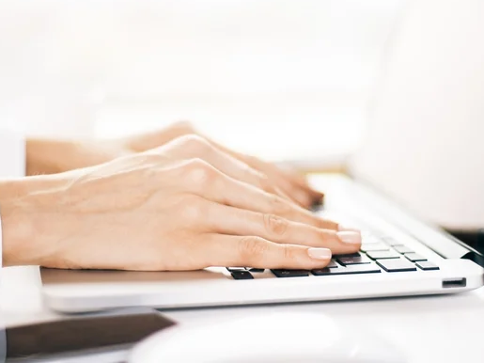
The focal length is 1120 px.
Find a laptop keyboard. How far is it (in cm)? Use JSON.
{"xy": [356, 261], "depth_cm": 59.3}
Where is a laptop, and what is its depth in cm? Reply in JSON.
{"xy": [346, 276], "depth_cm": 57.1}
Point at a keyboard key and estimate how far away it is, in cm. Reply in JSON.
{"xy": [348, 270], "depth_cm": 57.7}
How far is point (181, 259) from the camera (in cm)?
57.7
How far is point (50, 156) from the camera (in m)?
0.751
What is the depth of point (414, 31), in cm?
80.4
